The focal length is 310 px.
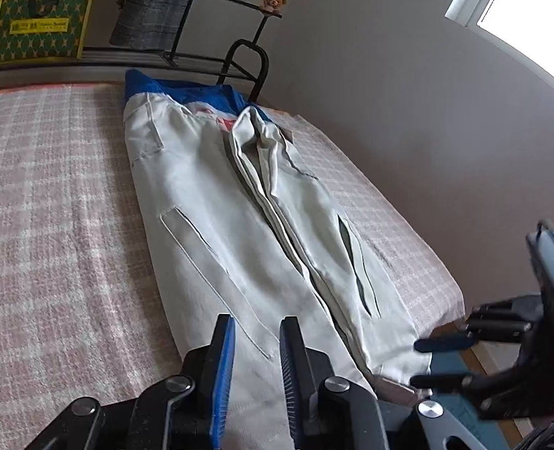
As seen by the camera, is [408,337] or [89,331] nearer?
[89,331]

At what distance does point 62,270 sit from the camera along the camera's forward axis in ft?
0.72

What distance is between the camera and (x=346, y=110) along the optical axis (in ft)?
4.37

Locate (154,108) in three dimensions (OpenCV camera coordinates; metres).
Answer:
(-0.171, -0.171, 0.401)

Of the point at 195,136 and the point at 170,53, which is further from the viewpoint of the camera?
the point at 170,53

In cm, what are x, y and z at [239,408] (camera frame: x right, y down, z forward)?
(-2.5, 12.9, 19.1)

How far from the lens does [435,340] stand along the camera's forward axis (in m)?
0.24

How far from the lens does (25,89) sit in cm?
39.5

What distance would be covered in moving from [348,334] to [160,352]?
0.558 feet

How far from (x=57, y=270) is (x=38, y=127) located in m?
0.27

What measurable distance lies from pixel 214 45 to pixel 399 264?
1463 millimetres

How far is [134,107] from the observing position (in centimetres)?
39.4

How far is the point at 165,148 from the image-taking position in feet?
1.16

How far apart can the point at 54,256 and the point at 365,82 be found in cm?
133.8

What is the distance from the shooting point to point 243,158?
39.1 cm

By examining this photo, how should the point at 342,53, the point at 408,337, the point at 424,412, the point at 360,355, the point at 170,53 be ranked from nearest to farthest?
the point at 424,412 < the point at 360,355 < the point at 408,337 < the point at 170,53 < the point at 342,53

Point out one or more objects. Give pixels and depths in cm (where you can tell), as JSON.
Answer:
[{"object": "yellow bag", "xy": [40, 20]}, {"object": "metal rack", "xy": [174, 50]}, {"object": "pink checked bed", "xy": [3, 256], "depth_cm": 19.5}, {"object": "cream jacket", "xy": [254, 231], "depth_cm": 33.1}]

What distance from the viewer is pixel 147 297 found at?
0.790ft
